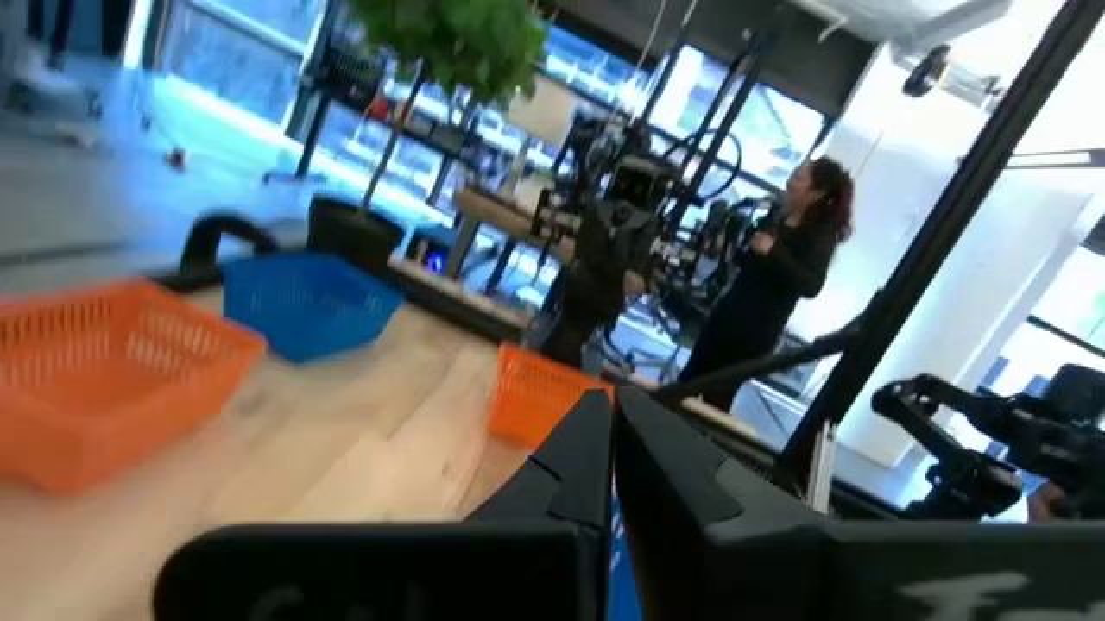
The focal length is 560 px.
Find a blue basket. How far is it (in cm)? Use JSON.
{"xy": [304, 299], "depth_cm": 62.0}
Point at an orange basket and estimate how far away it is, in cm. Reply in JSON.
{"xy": [125, 364], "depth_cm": 38.3}
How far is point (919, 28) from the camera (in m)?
3.929
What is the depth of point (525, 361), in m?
0.634
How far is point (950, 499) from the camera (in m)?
0.790
